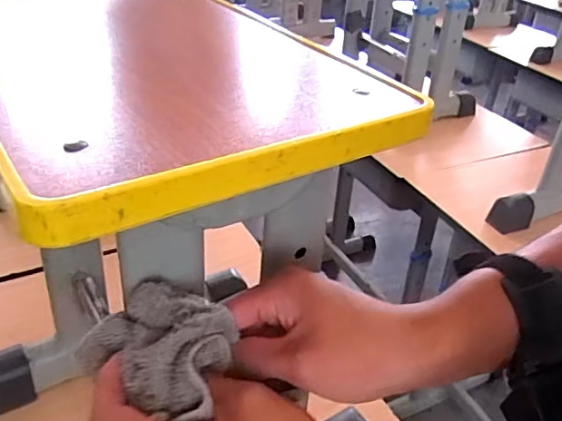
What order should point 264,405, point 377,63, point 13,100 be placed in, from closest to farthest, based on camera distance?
point 264,405 → point 13,100 → point 377,63

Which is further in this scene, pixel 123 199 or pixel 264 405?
pixel 264 405

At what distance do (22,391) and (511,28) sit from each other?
1960 mm

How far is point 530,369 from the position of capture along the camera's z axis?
0.996ft

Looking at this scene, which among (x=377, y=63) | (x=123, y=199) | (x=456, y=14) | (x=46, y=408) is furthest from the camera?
(x=377, y=63)

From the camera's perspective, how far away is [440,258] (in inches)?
48.77

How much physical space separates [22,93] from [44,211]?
0.35m

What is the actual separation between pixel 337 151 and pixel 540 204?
817 millimetres

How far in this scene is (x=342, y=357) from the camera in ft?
0.93

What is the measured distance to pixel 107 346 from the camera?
30.0 cm

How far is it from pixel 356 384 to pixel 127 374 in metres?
0.12

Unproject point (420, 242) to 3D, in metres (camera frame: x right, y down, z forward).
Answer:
(0.327, 0.075, 1.270)

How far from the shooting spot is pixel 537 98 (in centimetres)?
183.2

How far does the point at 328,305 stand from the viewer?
301 mm

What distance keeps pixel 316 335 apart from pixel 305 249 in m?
0.09

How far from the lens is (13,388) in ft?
2.00

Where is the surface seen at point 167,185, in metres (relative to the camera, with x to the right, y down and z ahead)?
(-0.049, -0.011, 0.237)

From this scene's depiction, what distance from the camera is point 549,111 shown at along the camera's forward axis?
182.6 cm

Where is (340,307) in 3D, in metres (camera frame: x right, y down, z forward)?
(0.033, 0.053, 0.302)

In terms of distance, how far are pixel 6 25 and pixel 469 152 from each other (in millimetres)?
969

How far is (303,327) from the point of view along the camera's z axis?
0.29 metres

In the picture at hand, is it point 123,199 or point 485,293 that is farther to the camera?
point 485,293

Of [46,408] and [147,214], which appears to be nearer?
[147,214]
